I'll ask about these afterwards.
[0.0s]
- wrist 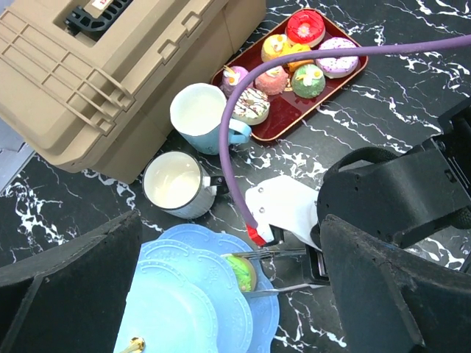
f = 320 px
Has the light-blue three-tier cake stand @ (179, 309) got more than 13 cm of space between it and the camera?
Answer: Yes
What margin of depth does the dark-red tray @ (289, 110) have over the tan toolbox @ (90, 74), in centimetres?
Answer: My estimate is 17.7 cm.
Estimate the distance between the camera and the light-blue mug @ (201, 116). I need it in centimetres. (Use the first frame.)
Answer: It's roughly 45.0 cm from the lens.
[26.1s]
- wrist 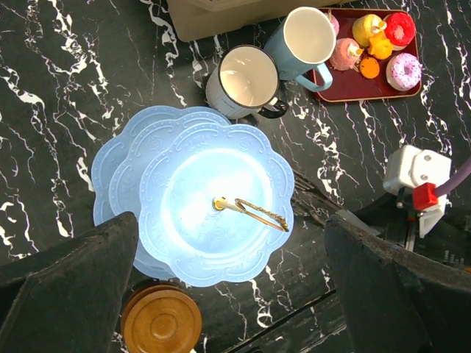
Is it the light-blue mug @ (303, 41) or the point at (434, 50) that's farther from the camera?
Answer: That would be the point at (434, 50).
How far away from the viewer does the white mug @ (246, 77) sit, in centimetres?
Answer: 43.5 cm from the camera.
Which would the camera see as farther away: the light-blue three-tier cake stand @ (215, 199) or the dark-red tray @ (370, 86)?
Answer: That's the dark-red tray.
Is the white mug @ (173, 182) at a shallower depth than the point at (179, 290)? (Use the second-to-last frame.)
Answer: No
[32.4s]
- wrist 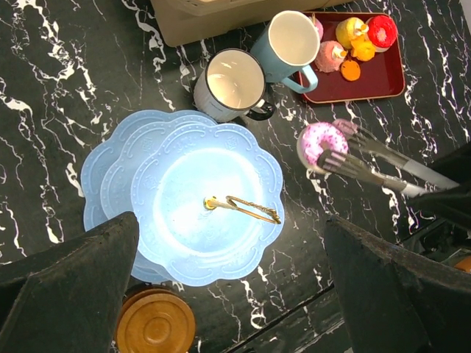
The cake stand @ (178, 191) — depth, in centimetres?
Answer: 29.7 cm.
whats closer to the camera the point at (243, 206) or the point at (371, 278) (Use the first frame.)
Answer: I'd say the point at (371, 278).
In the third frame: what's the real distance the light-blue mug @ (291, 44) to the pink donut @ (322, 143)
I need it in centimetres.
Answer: roughly 16.1 cm
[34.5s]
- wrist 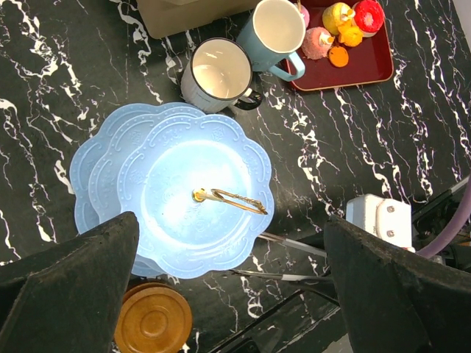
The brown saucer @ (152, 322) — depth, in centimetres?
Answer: It's roughly 45.5 cm from the lens.
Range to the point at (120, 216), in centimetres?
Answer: It's about 13.5 cm away.
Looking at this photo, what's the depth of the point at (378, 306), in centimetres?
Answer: 9.2 cm from the camera.
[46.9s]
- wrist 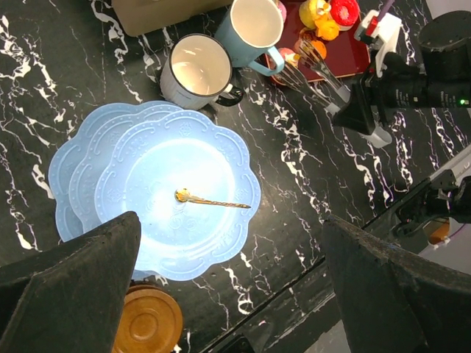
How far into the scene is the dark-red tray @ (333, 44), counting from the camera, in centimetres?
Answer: About 63.8 cm from the camera.
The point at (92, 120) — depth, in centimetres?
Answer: I'd estimate 45.3 cm.
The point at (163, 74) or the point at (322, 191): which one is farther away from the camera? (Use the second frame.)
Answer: I'd go with the point at (322, 191).
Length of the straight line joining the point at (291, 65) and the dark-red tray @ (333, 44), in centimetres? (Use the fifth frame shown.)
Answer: Close to 15.0 cm.
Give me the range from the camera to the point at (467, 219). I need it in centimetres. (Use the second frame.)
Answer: 29.9 cm, roughly.
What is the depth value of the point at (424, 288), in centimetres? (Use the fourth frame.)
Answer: Its depth is about 7.0 cm.
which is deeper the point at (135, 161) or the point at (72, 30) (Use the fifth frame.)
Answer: The point at (72, 30) lies farther out.
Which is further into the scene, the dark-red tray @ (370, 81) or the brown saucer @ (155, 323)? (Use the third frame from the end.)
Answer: It would be the dark-red tray.
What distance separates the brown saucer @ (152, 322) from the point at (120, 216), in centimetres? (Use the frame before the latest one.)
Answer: My estimate is 38.1 cm.
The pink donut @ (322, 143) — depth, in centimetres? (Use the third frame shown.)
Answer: 40.6 cm, roughly.
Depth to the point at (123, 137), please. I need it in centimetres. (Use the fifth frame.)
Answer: Its depth is about 26.7 cm.
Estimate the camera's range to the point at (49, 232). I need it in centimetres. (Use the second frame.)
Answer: It's roughly 44.3 cm from the lens.
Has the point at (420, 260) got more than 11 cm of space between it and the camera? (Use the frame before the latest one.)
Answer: No
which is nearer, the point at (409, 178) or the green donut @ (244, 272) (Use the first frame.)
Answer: Going with the point at (409, 178).
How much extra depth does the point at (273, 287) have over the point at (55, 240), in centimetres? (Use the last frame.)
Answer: Around 12.3 cm deeper.
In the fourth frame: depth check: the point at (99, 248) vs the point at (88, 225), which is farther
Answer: The point at (88, 225), by depth.
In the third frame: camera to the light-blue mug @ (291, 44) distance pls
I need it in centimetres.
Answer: Depth: 45.9 cm.
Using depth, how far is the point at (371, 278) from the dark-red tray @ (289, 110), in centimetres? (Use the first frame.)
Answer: Close to 47.2 cm.
